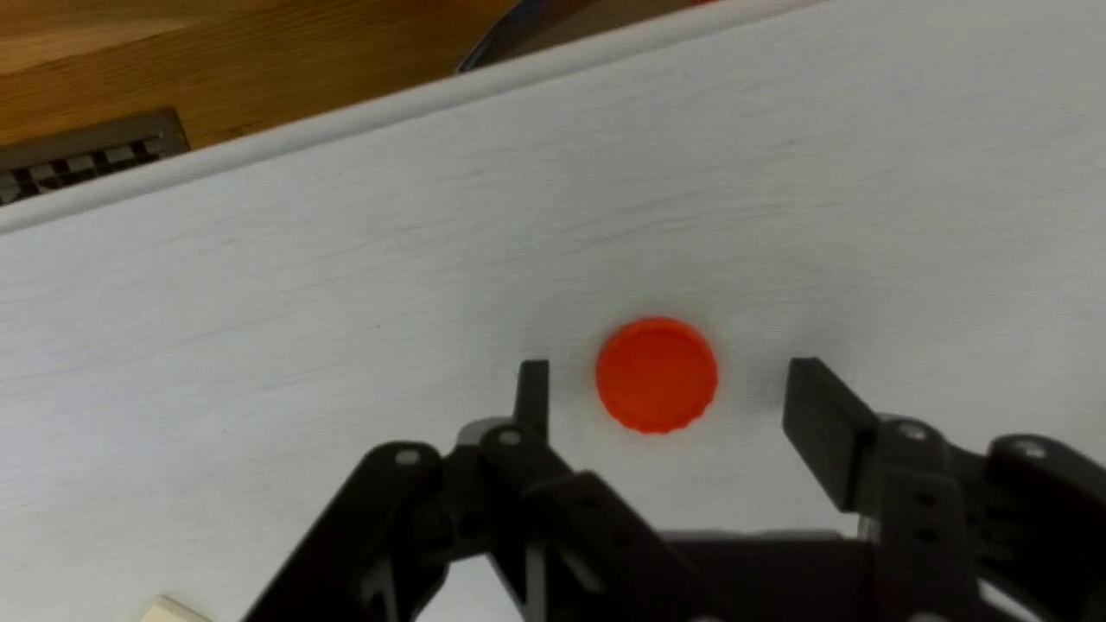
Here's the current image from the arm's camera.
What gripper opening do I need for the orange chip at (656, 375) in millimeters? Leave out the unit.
33
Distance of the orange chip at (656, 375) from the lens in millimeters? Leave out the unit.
171
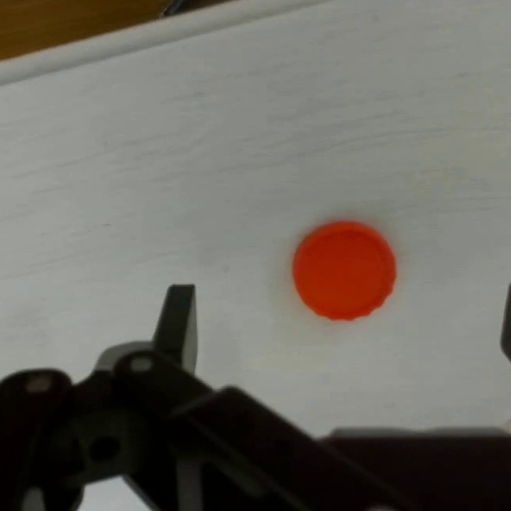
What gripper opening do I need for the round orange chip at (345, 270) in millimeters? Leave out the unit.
33
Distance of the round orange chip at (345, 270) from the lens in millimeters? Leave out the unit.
183
